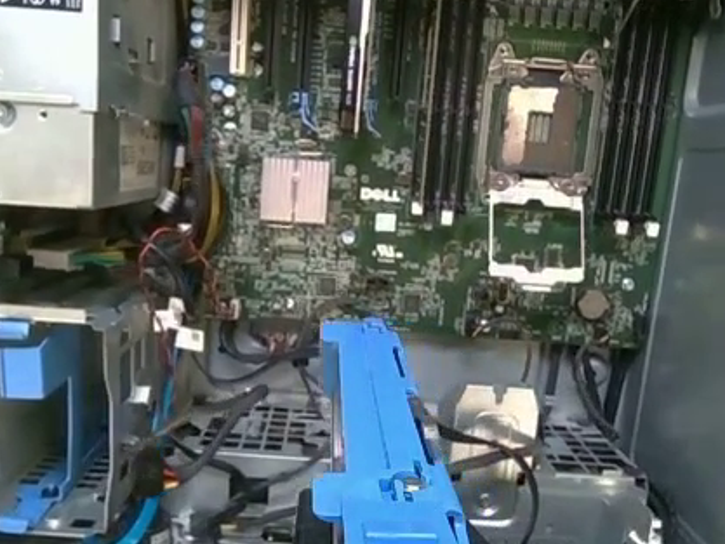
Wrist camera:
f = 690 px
Measured from the camera, the farther of the spot at <701, 471> and the spot at <19, 44> is the spot at <701, 471>.
Given the spot at <438, 537> and the spot at <703, 225>, the farther one from the lens is the spot at <703, 225>.
The estimated depth of the spot at <524, 470> from the camera is thirty-nine centimetres.
Along the camera's viewing axis, the spot at <346, 225> is forty-eight centimetres out.
Going straight from the spot at <701, 471> to the spot at <346, 225> covers twenty-seven centimetres.
The camera is separated from the spot at <421, 470> by thirteen centimetres.
